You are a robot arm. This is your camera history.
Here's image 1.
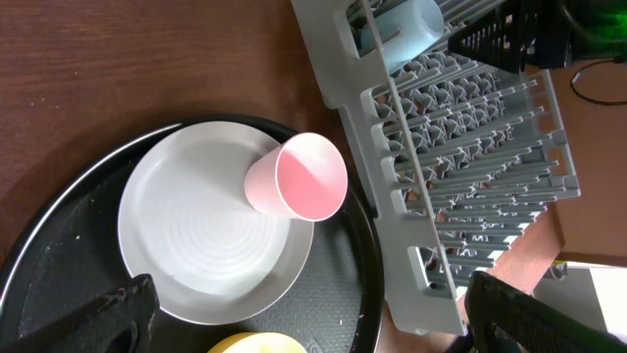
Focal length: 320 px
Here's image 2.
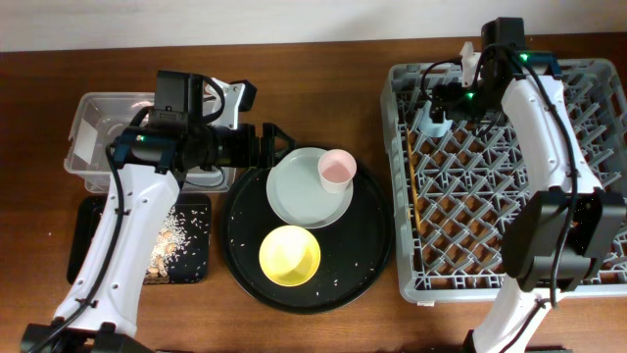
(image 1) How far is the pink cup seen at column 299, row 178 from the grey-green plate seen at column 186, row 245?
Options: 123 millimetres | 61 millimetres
123 millimetres
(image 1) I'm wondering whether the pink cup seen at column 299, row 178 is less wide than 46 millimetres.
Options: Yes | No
No
